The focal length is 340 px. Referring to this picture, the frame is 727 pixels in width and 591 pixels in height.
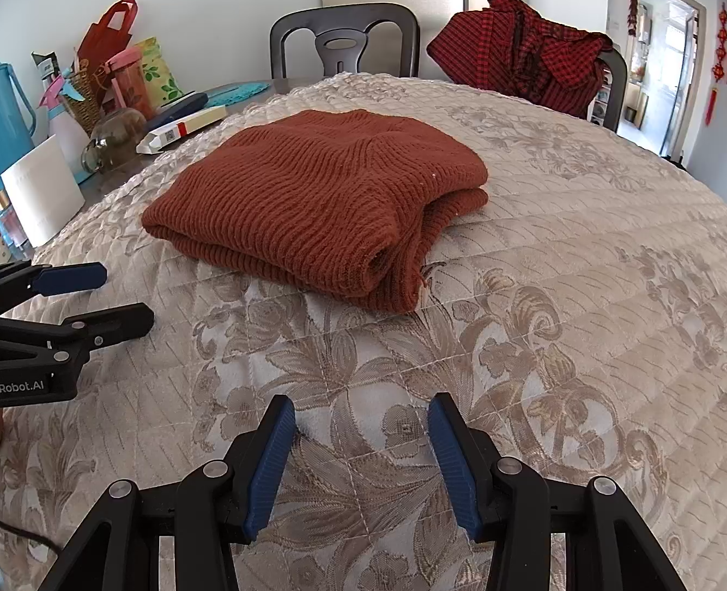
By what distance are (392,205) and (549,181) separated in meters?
0.179

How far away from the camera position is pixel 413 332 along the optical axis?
0.449 ft

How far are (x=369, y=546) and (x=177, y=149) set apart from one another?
40.7 cm

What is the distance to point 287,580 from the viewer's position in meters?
0.074

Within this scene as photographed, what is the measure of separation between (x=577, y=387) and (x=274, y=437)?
0.386ft

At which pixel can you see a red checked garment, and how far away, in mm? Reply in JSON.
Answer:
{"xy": [525, 57], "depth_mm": 513}

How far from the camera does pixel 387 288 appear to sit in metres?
0.134

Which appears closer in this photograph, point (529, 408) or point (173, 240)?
point (529, 408)

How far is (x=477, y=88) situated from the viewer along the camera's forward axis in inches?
23.85

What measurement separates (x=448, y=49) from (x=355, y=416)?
0.809 metres

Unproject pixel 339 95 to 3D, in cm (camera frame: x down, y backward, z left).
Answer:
(-27.6, -40.2, 3.2)

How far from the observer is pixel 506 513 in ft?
0.190

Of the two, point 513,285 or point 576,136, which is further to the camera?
point 576,136

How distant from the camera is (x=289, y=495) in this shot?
9.3 centimetres

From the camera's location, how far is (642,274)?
0.517 ft

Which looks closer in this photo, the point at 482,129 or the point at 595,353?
the point at 595,353

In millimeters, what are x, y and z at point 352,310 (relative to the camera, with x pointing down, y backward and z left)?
(6, -146, 5)

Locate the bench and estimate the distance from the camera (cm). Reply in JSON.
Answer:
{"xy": [607, 308], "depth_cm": 14.2}

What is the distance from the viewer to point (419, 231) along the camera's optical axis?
5.93 inches
